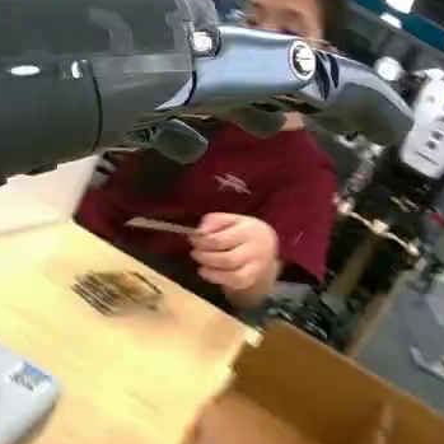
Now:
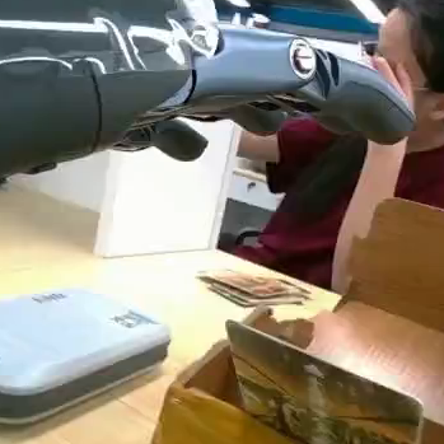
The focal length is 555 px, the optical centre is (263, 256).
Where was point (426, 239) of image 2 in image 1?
[301, 364]
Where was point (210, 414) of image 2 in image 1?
out of view
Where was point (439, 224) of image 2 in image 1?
[313, 356]
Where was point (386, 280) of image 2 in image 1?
[262, 385]
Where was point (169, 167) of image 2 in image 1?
hidden
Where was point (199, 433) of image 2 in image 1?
out of view
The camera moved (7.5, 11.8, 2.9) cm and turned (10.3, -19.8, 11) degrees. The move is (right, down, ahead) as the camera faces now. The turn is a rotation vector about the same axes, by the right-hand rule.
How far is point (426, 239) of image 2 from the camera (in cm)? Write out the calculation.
Match in image 1: (301, 364)
Lens distortion: small
Without the rotation = (301, 364) rotated by (-10.3, 19.8, -11) degrees = (549, 458)
Parallax in y = 458 - 239 = 219 px
Pixels from centre = 458 - 256 = 202 px
Depth = (focal length * move down - pixels from centre * move ahead) / parallax = (555 * 11.8 - 202 * 2.9) / 219 = (6549 - 585.8) / 219 = 5963.2 / 219 = 27.2 cm
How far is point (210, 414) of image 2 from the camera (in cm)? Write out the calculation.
Match in image 1: out of view, so can't triangulate
Depth by eye ~ 16.7 cm
